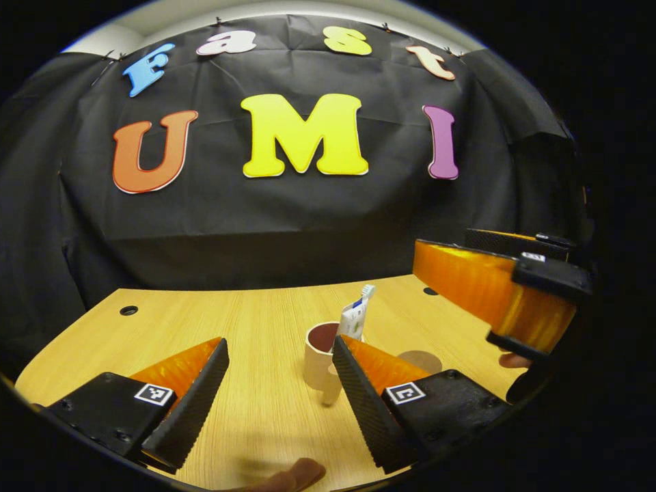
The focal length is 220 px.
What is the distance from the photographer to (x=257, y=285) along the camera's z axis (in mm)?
572

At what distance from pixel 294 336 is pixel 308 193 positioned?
395mm

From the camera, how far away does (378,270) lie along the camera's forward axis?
26.23 inches

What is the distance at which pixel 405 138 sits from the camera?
593mm

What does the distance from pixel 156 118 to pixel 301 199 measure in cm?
54.0

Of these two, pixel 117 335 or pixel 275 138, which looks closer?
pixel 117 335

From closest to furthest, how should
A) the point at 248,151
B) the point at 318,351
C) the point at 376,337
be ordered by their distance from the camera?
the point at 318,351, the point at 376,337, the point at 248,151

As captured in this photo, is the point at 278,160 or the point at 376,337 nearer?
the point at 376,337

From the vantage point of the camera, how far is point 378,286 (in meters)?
0.584

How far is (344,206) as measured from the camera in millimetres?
583

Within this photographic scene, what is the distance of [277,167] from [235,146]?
13.6 cm

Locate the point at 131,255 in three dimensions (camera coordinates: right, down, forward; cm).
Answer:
(-54.9, 2.9, 43.3)

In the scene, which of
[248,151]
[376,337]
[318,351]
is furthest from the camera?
[248,151]

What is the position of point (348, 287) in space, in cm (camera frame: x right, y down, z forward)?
(5.7, 12.6, 58.1)

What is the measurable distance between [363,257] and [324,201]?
0.712ft

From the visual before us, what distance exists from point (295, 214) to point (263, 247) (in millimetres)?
128

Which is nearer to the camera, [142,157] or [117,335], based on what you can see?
[117,335]

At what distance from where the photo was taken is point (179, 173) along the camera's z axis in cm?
45.0

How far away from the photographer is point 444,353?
0.297 meters

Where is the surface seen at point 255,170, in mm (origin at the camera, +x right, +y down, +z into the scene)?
(-179, -225, 513)

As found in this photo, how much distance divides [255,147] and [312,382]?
0.590 m

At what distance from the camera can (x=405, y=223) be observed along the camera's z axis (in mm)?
651

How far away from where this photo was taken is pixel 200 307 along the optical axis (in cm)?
41.9
